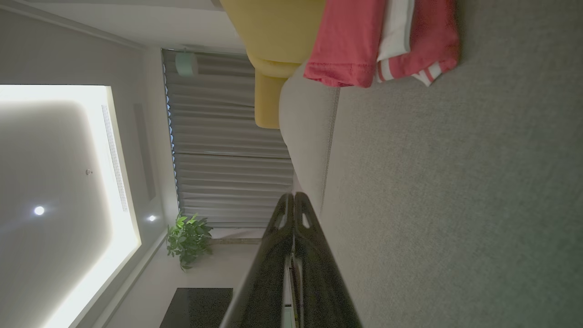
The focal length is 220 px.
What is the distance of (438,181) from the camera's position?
5.93 inches

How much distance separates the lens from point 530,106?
0.327 feet

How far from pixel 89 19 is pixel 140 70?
57.39 inches

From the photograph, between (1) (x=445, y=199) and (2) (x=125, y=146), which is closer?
(1) (x=445, y=199)

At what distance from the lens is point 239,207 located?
13.862ft

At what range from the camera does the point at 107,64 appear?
2.513 m

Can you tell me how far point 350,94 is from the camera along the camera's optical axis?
0.319 m

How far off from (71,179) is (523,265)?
108.40 inches

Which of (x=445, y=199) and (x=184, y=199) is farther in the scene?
(x=184, y=199)

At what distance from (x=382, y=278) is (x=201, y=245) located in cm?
376.0

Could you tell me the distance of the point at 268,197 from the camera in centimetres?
420.6

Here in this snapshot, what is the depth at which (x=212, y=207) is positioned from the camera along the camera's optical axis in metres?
4.159

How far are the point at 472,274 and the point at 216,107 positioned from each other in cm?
387.5

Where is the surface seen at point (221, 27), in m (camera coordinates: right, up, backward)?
(-0.621, 1.357, -1.935)

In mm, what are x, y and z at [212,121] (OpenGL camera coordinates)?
(-1288, 984, -3625)

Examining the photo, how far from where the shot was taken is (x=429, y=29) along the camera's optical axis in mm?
140

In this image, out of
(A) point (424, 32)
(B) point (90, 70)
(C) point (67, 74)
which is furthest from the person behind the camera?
(B) point (90, 70)
